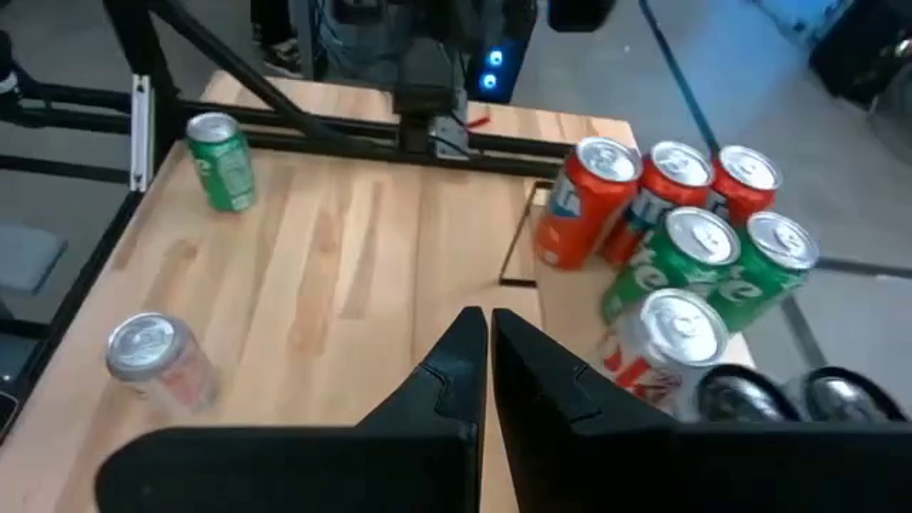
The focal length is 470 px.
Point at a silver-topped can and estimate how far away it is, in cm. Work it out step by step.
Location: (834, 394)
Opposite edges: (787, 392), (889, 396)
Size in the image = √((889 - 787)² + (396 - 392)²) = 102 px
Physical size ≈ 5.1 cm
Distance = focal length × physical size / size in the image = 470 × 5.1 / 102 = 23.5 cm
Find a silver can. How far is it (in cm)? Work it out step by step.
Location: (157, 361)
Opposite edges: (145, 393), (188, 327)
Size in the image = √((188 - 145)² + (393 - 327)²) = 79 px
Physical size ≈ 6.3 cm
Distance = focal length × physical size / size in the image = 470 × 6.3 / 79 = 37.5 cm
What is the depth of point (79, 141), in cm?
179.6
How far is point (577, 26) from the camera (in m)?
0.32
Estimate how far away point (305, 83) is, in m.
0.82
